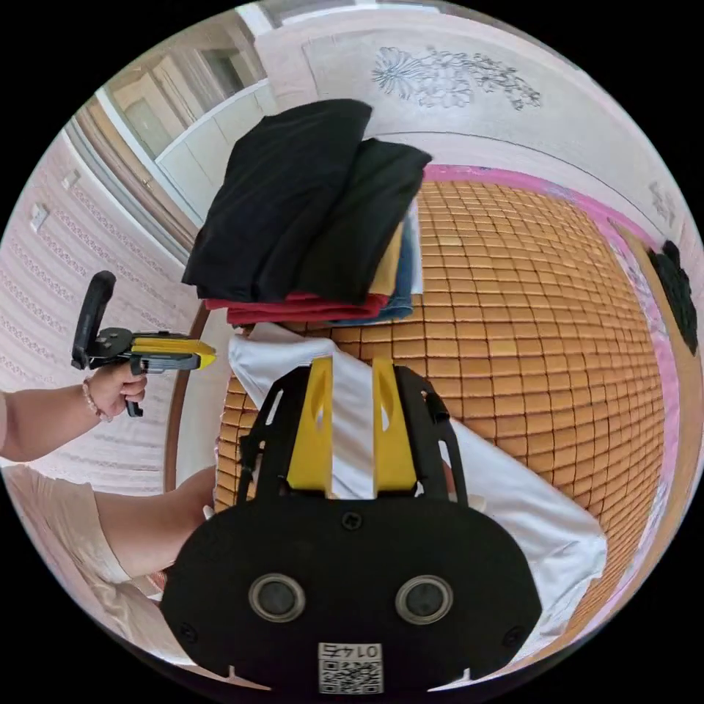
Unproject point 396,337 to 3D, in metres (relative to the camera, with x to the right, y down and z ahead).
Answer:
(0.057, -0.027, 0.259)

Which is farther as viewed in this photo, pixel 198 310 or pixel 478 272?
pixel 198 310

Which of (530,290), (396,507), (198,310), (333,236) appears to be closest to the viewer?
(396,507)

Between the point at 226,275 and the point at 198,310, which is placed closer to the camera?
the point at 226,275

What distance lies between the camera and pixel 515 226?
0.275 metres

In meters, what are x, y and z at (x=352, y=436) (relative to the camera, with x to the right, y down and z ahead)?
(0.000, 0.091, 0.227)

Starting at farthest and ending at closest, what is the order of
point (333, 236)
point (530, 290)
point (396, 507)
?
point (530, 290)
point (333, 236)
point (396, 507)

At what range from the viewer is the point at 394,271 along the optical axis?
18.3cm

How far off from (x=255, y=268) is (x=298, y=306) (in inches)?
2.56

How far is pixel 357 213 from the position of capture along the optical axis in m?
0.160

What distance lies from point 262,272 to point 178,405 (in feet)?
4.519

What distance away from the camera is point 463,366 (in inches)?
8.99

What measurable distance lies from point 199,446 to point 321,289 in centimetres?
126.0

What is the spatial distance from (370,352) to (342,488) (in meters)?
0.171

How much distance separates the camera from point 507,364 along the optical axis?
0.704ft

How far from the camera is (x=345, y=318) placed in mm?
235

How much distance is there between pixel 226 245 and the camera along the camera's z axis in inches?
7.07

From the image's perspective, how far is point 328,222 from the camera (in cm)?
16.7

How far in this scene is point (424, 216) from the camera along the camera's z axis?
324mm

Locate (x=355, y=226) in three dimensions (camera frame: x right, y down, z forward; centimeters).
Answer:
(0.3, -11.8, 16.0)

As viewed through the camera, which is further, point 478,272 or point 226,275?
point 478,272

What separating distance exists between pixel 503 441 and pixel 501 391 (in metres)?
0.060
